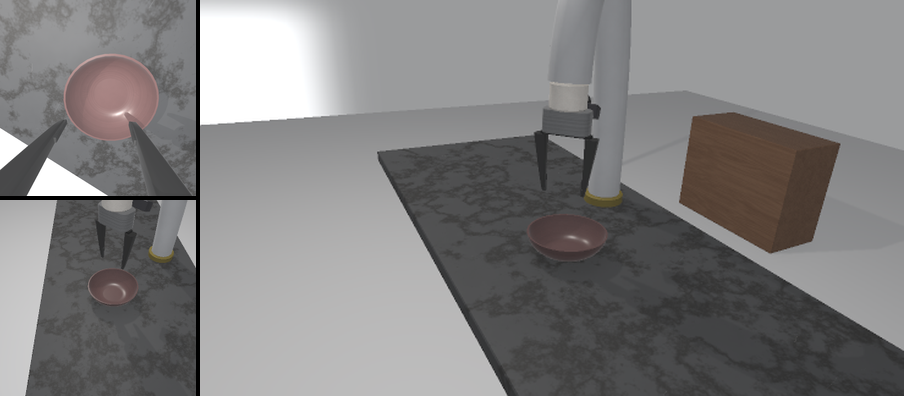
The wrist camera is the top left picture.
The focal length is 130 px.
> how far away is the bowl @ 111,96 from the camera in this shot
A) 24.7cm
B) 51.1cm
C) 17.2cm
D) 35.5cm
A)
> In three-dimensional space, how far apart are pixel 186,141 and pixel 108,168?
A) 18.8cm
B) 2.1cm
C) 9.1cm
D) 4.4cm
A)
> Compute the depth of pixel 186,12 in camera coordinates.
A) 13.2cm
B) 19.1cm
B)
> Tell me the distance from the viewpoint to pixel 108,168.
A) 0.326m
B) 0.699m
A)
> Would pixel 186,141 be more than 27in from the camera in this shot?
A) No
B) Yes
A)
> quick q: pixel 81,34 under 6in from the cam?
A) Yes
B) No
B)
